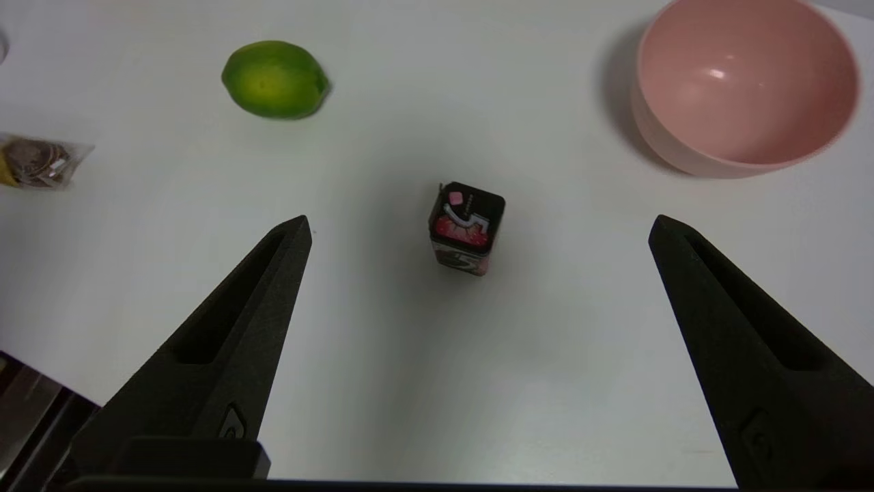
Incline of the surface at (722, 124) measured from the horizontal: 10 degrees
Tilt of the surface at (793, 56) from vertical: 17 degrees
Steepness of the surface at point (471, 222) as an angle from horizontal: 2 degrees
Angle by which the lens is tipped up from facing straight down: 17 degrees
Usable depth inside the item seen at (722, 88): 68 mm
